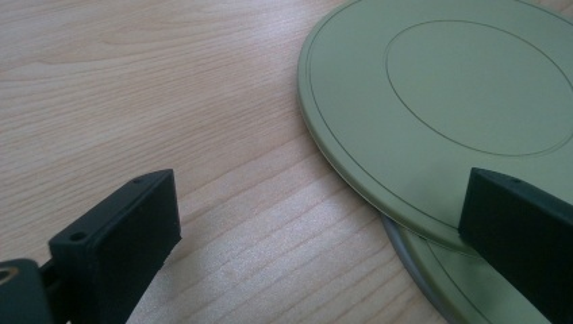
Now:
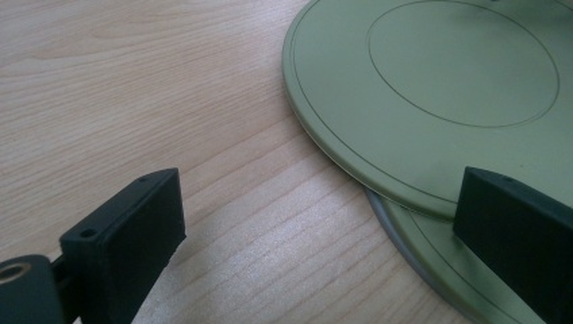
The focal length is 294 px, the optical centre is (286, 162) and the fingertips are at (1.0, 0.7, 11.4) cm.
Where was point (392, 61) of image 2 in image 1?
[410, 81]
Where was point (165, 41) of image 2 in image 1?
[176, 49]
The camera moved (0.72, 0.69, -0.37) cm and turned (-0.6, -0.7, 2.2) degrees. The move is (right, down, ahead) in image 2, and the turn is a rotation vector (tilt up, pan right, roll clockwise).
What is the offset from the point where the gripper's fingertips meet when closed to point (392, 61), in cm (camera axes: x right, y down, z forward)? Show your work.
In image 1: (410, 81)
Lens distortion: small
With the camera's turn undone = (410, 81) rotated by (0.6, 0.7, -2.2) degrees = (411, 72)
Parallax in x = 411 - 392 = 19 px
Pixels from centre = 411 - 286 = 125 px
Depth = (focal length * move right - pixels from centre * move ahead) / parallax = (294 * 0.72 - 125 * (-0.37)) / 19 = (211.68 - (-46.25)) / 19 = 257.93 / 19 = 13.6 cm
Right of the camera = (x - centre x) * depth / focal length = (392 - 286) * 13.6 / 294 = 4.9 cm
Down from the camera = (y - centre y) * depth / focal length = (61 - 162) * 13.6 / 294 = -4.7 cm
From the fingertips = (right, down, depth) - fingertips = (4.9, -4.7, 13.6) - (1.0, 0.7, 11.4) = (3.9, -5.4, 2.2) cm
Would the fingertips close on that exact spot? no
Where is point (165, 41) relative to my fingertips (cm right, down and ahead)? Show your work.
In image 1: (176, 49)
Lens distortion: small, but the shift is too small to rely on once the turn is undone
Depth ≈ 15.6 cm
Right of the camera = (x - centre x) * depth / focal length = (165 - 286) * 15.6 / 294 = -6.4 cm
Down from the camera = (y - centre y) * depth / focal length = (41 - 162) * 15.6 / 294 = -6.4 cm
From the fingertips = (right, down, depth) - fingertips = (-6.4, -6.4, 15.6) - (1.0, 0.7, 11.4) = (-7.4, -7.1, 4.2) cm
Would the fingertips close on that exact spot? no
